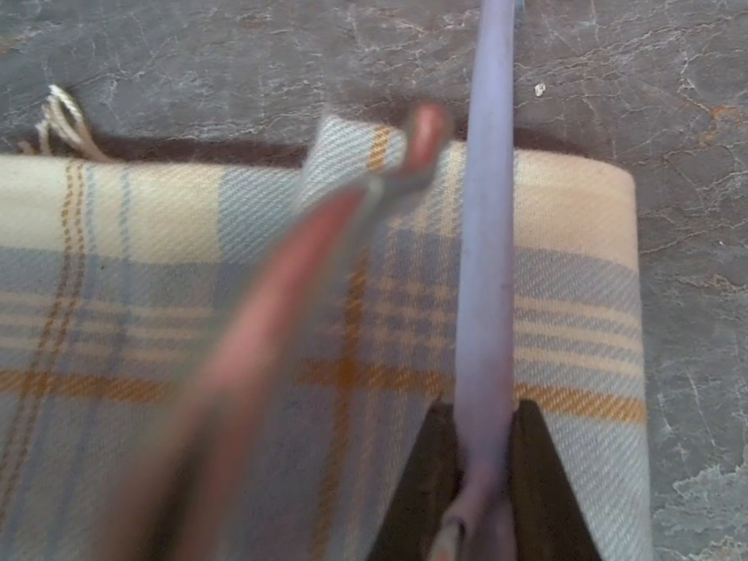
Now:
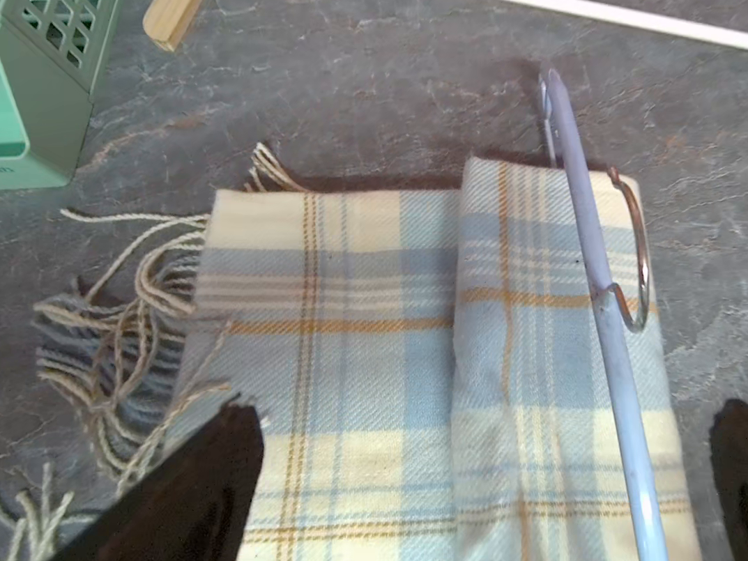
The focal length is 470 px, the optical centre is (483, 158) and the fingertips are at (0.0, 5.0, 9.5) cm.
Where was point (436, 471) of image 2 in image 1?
out of view
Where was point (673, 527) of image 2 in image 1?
out of view
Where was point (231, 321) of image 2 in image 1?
out of view
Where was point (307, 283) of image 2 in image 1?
[57, 309]
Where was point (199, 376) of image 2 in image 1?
out of view
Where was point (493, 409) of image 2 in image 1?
out of view
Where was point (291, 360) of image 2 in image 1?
out of view
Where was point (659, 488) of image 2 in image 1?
out of view
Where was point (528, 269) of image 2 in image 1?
[404, 321]
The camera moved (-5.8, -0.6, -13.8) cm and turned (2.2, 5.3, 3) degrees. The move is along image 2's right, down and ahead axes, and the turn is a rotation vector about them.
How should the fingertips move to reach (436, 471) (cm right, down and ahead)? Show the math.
In image 1: out of view, so can't triangulate
Estimated depth ≈ 27.3 cm
Right of the camera ≈ -2.7 cm
Down from the camera ≈ 17.1 cm
Offset = (right, down, depth) - fingertips = (-2.7, 17.1, 27.3) - (0.0, 5.0, 9.5) = (-2.7, 12.1, 17.8) cm
Would the fingertips close on that exact spot? no
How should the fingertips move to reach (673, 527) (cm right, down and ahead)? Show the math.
In image 1: out of view, so can't triangulate
Estimated depth ≈ 26.7 cm
Right of the camera ≈ 10.9 cm
Down from the camera ≈ 19.7 cm
Offset = (right, down, depth) - fingertips = (10.9, 19.7, 26.7) - (0.0, 5.0, 9.5) = (10.9, 14.7, 17.2) cm
Would the fingertips close on that exact spot? no
